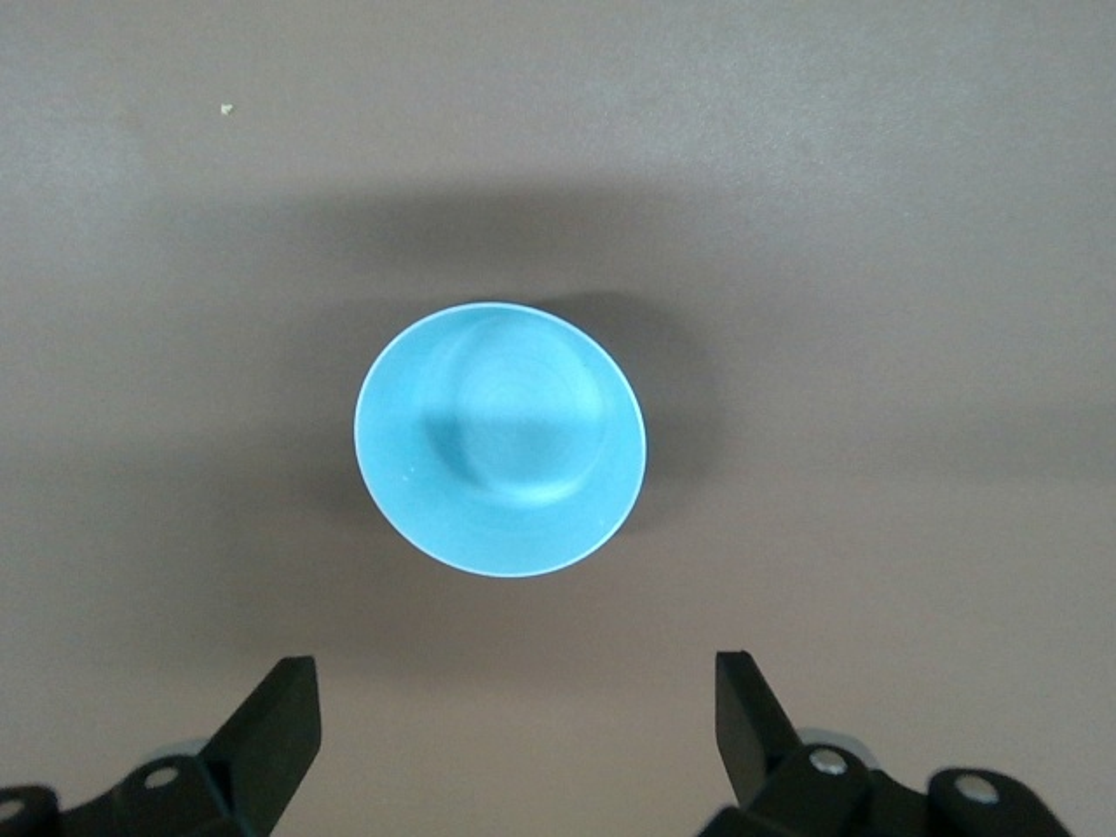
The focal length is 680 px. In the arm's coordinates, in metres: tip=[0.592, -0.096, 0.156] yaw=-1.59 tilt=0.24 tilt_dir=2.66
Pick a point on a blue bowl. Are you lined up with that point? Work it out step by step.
Blue bowl: at (501, 440)
Going straight down, the gripper lands at: (573, 435)
Offset right in the image ~ -0.034 m
Offset up in the image ~ -0.005 m
Image right, in the arm's axes = (cos(yaw), sin(yaw)) = (cos(-1.59), sin(-1.59)) = (-0.019, -1.000)
Image up, in the arm's axes = (-sin(yaw), cos(yaw)) = (1.000, -0.019)
Move = offset right * image right + offset up * image up = -0.034 * (-0.019, -1.000) + (-0.005) * (1.000, -0.019) = (-0.004, 0.034) m
New position = tip + move = (0.592, -0.096) + (-0.004, 0.034) = (0.588, -0.062) m
Distance to move = sqrt((-0.004)**2 + 0.034**2) = 0.034 m
Lined up (within 0.02 m)? 0.034 >= 0.02, so no
